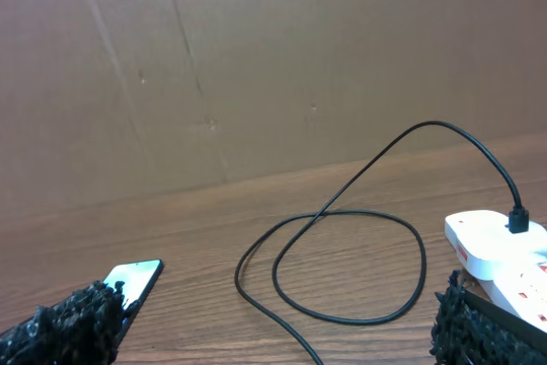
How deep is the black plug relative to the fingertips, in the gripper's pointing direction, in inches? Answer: 6.5 inches
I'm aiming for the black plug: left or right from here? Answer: right
